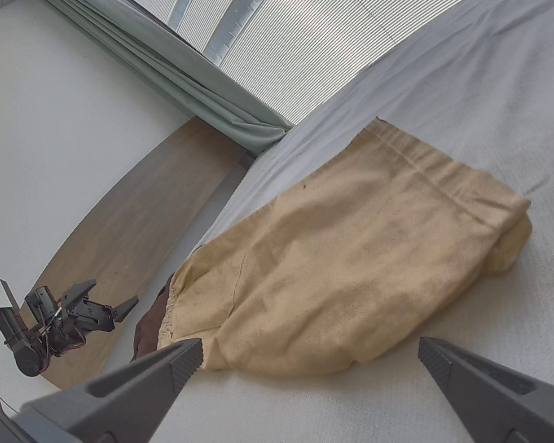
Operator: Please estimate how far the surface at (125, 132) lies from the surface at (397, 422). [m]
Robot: 1.449 m.
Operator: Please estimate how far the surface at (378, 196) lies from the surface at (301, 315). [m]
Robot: 0.113 m.
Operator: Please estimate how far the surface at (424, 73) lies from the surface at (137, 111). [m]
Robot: 1.400 m.
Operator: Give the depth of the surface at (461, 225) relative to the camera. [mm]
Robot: 93 mm.
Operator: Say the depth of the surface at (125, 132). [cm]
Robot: 109.3 cm.
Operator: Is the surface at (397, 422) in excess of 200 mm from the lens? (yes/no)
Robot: No.
